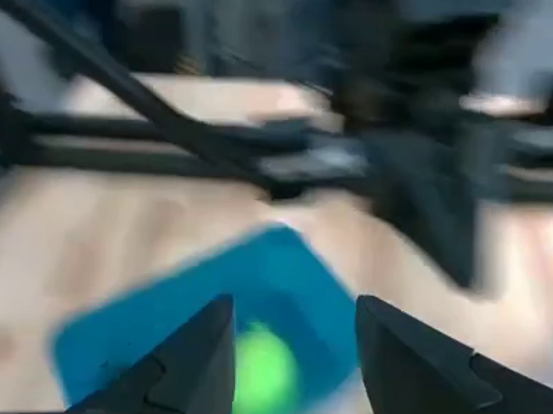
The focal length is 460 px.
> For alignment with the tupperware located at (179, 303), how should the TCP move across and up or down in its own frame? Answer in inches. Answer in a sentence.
Move the gripper 2.9 in to the left and 4.4 in down.
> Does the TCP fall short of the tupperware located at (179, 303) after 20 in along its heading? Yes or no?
no
